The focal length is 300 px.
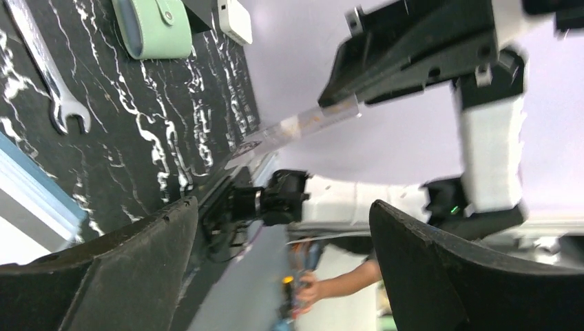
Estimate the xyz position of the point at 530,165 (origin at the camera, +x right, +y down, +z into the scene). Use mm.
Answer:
(541, -7, 651)

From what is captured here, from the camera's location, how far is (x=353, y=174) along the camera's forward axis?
78.9 centimetres

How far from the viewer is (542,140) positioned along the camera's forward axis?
24.47 inches

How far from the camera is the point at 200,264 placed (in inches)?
17.79

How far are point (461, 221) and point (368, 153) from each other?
0.347 meters

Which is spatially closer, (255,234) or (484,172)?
(484,172)

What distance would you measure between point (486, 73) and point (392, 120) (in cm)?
49.0

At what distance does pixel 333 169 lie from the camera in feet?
2.616

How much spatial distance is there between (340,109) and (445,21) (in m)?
0.090

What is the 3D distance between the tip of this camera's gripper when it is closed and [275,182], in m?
0.365

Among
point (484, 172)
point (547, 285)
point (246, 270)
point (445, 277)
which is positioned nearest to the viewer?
point (547, 285)

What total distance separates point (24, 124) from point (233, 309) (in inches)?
17.15

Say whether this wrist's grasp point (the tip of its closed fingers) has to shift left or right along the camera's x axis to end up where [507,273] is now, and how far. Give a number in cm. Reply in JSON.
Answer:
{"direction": "right", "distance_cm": 4.5}

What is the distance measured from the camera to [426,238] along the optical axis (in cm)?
9.1

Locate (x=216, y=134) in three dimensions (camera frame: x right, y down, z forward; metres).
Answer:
(-0.124, -0.061, 0.528)

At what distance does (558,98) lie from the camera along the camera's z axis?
57.8cm

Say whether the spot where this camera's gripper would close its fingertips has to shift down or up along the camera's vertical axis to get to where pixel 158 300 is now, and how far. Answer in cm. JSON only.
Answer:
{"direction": "down", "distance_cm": 2.9}

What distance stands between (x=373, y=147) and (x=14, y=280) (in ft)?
2.424

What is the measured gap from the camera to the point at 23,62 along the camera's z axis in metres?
0.240

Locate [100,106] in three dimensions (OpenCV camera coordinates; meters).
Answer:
(-0.193, -0.064, 0.305)

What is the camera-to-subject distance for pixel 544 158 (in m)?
0.638

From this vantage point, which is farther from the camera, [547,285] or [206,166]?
[206,166]

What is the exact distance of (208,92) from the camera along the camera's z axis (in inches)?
20.24

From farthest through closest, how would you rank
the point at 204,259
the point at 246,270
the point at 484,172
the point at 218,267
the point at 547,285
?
1. the point at 246,270
2. the point at 218,267
3. the point at 204,259
4. the point at 484,172
5. the point at 547,285

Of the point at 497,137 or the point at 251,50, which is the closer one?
the point at 497,137

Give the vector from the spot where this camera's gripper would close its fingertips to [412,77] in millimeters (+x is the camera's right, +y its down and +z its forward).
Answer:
(88, -79, 52)

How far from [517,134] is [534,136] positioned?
392 mm
